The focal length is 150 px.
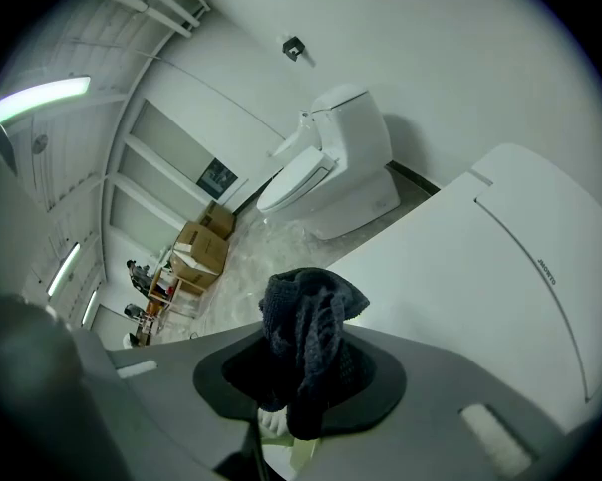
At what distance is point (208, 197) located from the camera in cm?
260.7

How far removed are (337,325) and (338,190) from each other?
67.9cm

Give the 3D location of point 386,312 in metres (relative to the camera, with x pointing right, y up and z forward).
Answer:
(0.105, -0.087, 0.158)

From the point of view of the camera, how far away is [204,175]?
91.16 inches

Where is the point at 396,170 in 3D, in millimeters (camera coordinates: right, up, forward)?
(671, 498, 907)

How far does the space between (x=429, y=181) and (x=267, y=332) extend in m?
0.953

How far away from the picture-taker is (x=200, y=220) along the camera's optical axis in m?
2.021

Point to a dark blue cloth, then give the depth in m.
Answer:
[309, 330], 0.072 m

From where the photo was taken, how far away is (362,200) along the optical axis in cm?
76.7

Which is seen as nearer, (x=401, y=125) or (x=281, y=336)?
(x=281, y=336)

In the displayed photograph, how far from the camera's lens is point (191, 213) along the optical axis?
2.723 m

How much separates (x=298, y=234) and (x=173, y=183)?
108.07 inches

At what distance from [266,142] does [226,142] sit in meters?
0.612

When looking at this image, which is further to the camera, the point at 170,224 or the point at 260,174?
the point at 170,224

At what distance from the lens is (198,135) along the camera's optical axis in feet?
5.774

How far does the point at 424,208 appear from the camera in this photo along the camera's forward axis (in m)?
0.187

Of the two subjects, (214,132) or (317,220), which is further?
(214,132)

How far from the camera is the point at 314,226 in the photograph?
36.15 inches
